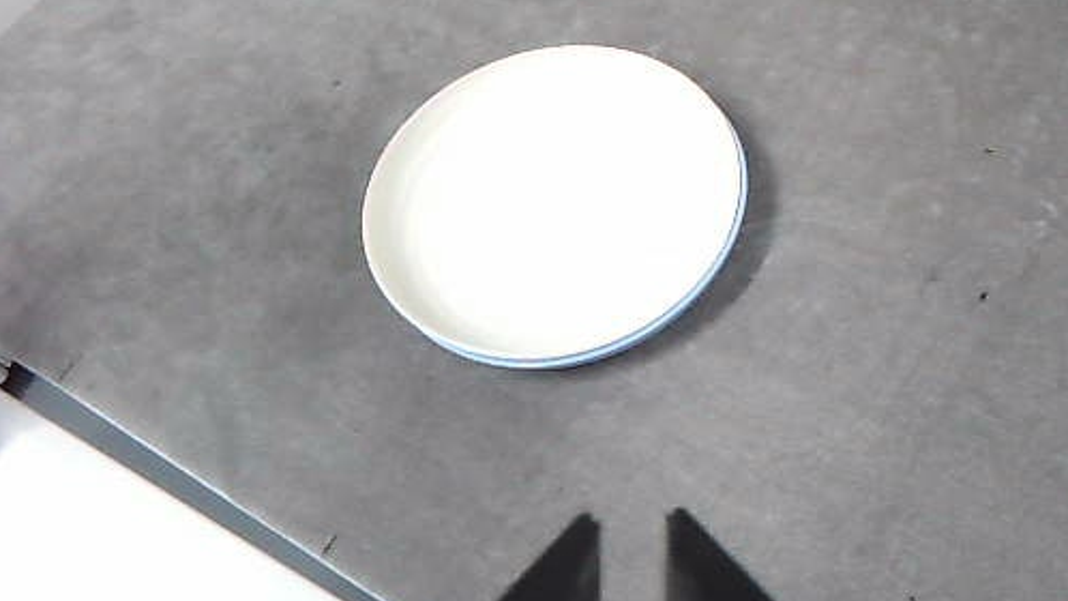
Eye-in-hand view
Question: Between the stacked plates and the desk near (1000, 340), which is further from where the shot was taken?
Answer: The stacked plates.

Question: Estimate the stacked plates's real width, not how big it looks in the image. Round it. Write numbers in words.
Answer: Twenty centimetres.

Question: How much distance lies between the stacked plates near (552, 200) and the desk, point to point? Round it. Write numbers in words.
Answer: Twenty-four centimetres.

